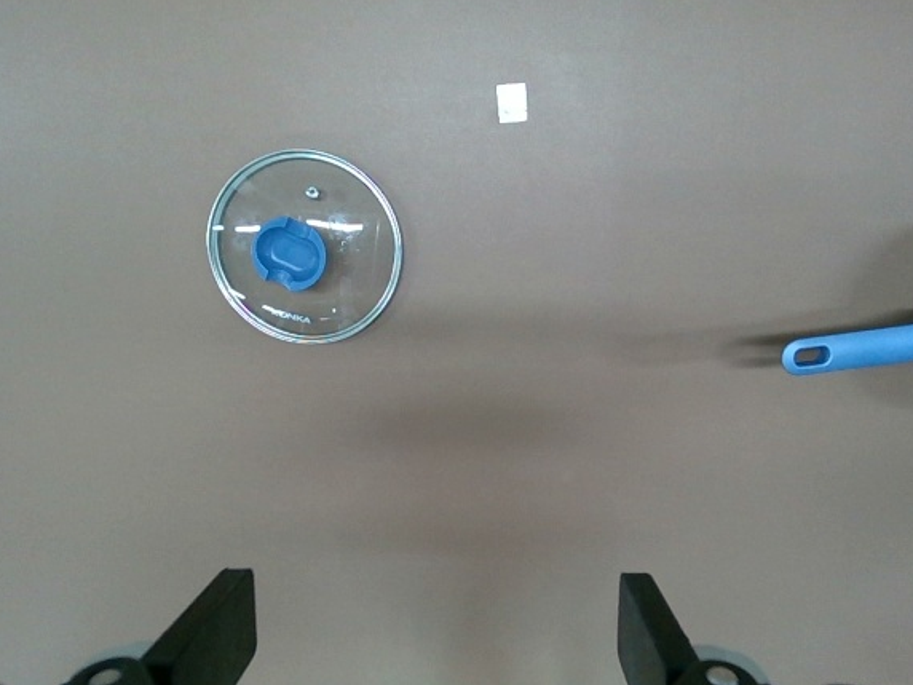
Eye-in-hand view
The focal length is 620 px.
open gripper how much for the blue knob near <288, 251>? Roughly is fine. Reply in plain English.
Answer:
Side to side, the width of the blue knob near <288, 251> is about 61 mm.
Where along the depth axis is the small white tag near <511, 95>, counting from the camera? Roughly is fine. Reply in plain English.
Answer:
The small white tag near <511, 95> has a depth from the camera of 517 mm.
What distance separates the blue knob near <288, 251> from the camera? Roughly is fine. Reply in plain English.
Answer:
The z-distance from the camera to the blue knob near <288, 251> is 507 mm.
Checking: how far is the blue knob near <288, 251> from the small white tag near <511, 95>? Roughly is fine. Reply in plain English.
Answer:
The small white tag near <511, 95> lies at a distance from the blue knob near <288, 251> of about 227 mm.
